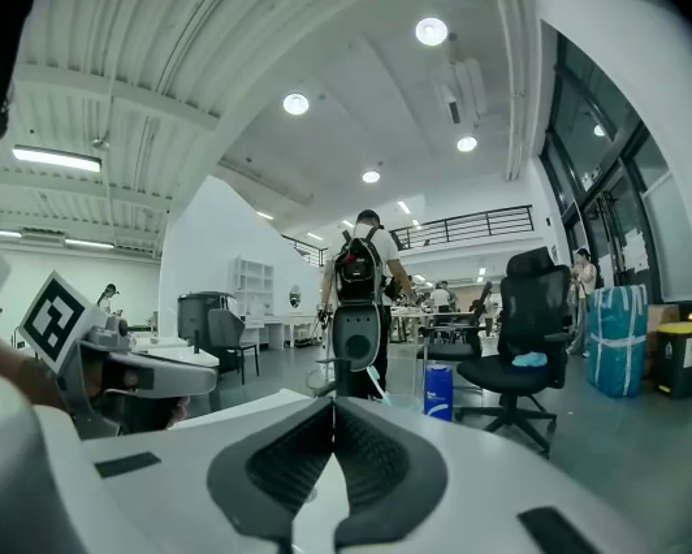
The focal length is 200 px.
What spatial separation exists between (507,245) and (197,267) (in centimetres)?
643.8

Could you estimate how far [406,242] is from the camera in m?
6.006

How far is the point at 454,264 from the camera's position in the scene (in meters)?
5.185

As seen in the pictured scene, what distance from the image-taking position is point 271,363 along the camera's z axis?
264.3 centimetres

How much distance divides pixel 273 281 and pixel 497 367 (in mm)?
3964

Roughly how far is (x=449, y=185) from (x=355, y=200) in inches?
121.70

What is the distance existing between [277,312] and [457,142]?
19.783ft

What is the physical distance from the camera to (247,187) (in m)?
5.885

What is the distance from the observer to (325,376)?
1.974 meters

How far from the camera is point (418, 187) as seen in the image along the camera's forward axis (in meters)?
5.597

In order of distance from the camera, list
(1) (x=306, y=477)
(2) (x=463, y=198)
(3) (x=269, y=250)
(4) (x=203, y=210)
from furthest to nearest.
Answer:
(2) (x=463, y=198), (3) (x=269, y=250), (4) (x=203, y=210), (1) (x=306, y=477)

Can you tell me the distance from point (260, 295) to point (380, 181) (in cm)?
508.6

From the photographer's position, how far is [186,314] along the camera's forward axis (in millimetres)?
1944

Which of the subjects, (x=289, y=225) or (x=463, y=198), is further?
(x=289, y=225)

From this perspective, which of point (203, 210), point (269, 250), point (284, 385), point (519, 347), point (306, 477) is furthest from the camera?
point (269, 250)

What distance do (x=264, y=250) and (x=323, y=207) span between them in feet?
12.991

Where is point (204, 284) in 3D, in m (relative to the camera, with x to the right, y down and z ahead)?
(-2.137, 0.069, 2.593)

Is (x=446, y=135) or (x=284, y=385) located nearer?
(x=284, y=385)

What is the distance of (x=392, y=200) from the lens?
626.7 cm

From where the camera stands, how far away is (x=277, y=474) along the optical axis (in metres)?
0.055

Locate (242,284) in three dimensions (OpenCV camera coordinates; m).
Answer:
(-1.883, 0.105, 3.329)

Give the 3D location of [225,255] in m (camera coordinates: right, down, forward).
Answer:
(-2.053, -0.402, 3.058)

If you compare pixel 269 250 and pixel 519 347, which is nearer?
pixel 519 347
